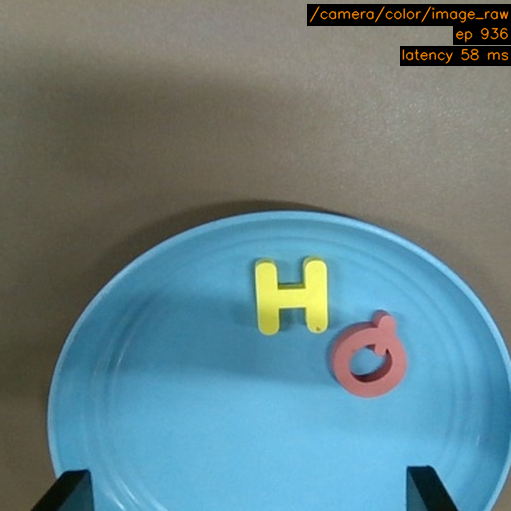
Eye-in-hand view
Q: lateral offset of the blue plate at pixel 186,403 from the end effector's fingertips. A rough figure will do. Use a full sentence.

In the left-right direction, the blue plate at pixel 186,403 is displaced from the claw by 0.03 meters to the left.

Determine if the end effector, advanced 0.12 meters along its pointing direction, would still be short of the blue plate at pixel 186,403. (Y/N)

N

